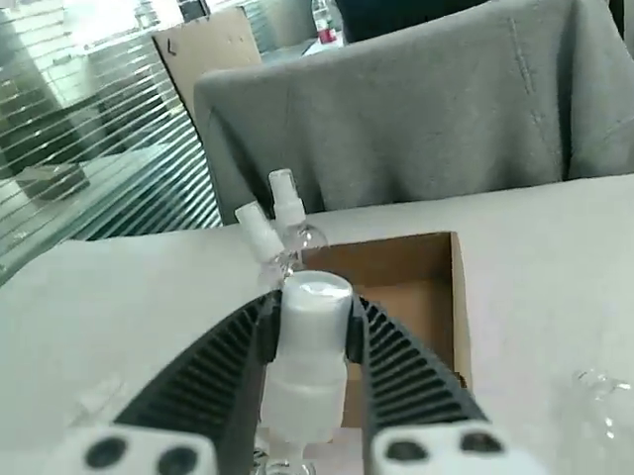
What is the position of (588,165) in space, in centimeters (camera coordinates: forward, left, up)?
(43.4, -25.4, 7.0)

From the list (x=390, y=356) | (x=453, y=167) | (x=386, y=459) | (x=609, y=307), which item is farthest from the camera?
(x=453, y=167)

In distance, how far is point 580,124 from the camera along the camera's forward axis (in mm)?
417

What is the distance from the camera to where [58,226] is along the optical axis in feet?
2.836

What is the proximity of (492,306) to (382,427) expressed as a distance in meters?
0.308

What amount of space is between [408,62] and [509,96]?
3.91 inches

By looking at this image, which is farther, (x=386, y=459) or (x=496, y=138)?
(x=496, y=138)

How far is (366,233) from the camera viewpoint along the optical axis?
50.1 centimetres

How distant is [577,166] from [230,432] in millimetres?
462

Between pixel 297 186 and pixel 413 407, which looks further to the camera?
pixel 297 186

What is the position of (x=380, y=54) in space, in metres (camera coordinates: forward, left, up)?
(0.431, -0.053, 0.176)

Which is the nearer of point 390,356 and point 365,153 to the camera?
point 390,356

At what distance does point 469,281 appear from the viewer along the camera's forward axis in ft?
1.286

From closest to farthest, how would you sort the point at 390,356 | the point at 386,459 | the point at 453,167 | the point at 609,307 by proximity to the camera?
the point at 386,459, the point at 390,356, the point at 609,307, the point at 453,167

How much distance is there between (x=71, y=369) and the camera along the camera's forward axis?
0.455 m

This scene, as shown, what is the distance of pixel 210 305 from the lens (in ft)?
1.564

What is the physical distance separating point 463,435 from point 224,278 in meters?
0.457

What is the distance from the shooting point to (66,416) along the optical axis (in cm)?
40.1

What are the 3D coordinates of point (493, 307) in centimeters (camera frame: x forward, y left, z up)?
(36.0, -13.5, -5.6)

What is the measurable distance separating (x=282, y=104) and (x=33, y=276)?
47.6cm

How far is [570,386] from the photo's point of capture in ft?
0.941

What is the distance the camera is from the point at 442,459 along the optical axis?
71mm

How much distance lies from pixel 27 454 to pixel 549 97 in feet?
1.832
